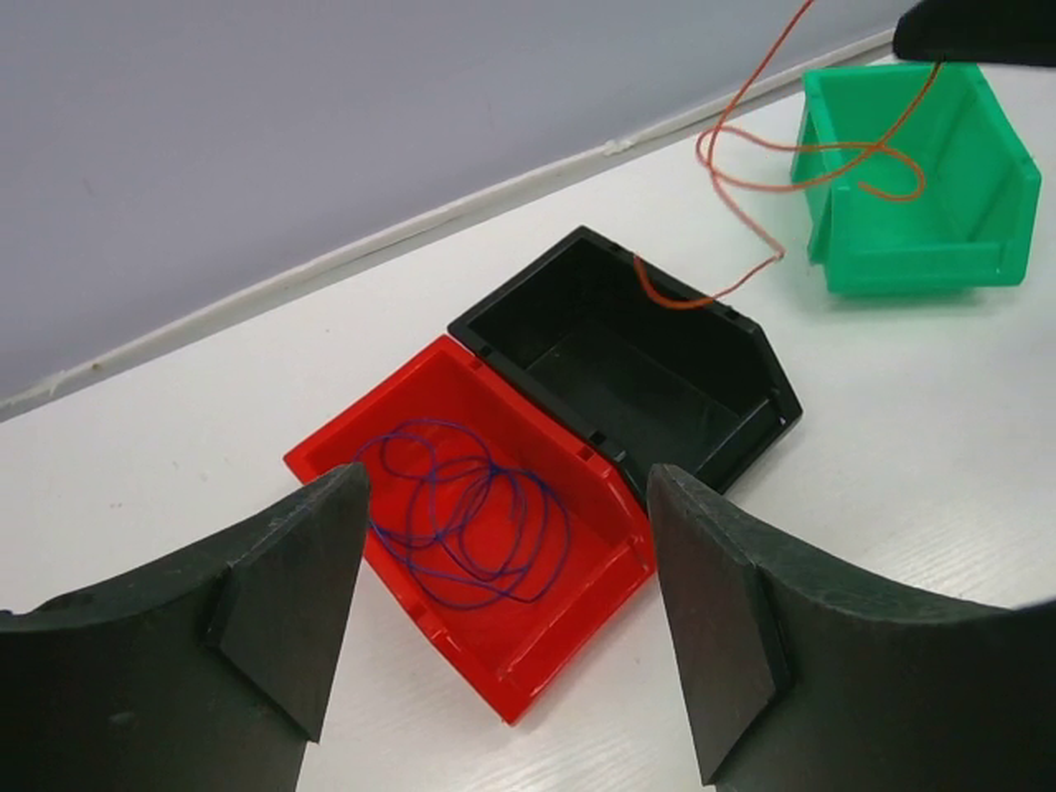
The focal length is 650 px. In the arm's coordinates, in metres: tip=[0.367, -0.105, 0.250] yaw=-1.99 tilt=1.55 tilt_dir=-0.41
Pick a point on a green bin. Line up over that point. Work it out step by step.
Green bin: at (999, 182)
Spot straight below the gripper: (595, 709)
Offset right in the picture ≈ 0.290 m
Offset up in the picture ≈ 0.293 m
Picture right, in the arm's axes = (cos(yaw), sin(yaw)) = (cos(-1.99), sin(-1.99)) = (-0.407, -0.913)
Picture up, in the arm's axes = (-sin(yaw), cos(yaw)) = (0.913, -0.407)
Move = offset right × picture right + offset up × picture up = 0.290 × (-0.407, -0.913) + 0.293 × (0.913, -0.407) = (0.149, -0.384) m
New position = tip + move = (0.367, -0.105) + (0.149, -0.384) = (0.516, -0.489) m
Distance to move = √(0.149² + (-0.384)²) = 0.412 m
Lined up before moving (within 0.02 m)? 0.412 ≥ 0.02, so no
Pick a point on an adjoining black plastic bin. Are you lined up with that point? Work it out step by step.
Adjoining black plastic bin: at (683, 388)
Spot straight below the gripper: (595, 709)
Offset right in the picture ≈ 0.072 m
Offset up in the picture ≈ 0.194 m
Picture right, in the arm's axes = (cos(yaw), sin(yaw)) = (cos(-1.99), sin(-1.99)) = (-0.407, -0.913)
Picture up, in the arm's axes = (-sin(yaw), cos(yaw)) = (0.913, -0.407)
Move = offset right × picture right + offset up × picture up = 0.072 × (-0.407, -0.913) + 0.194 × (0.913, -0.407) = (0.148, -0.145) m
New position = tip + move = (0.367, -0.105) + (0.148, -0.145) = (0.515, -0.250) m
Distance to move = √(0.148² + (-0.145)²) = 0.207 m
Lined up (within 0.02 m)? 0.207 ≥ 0.02, so no
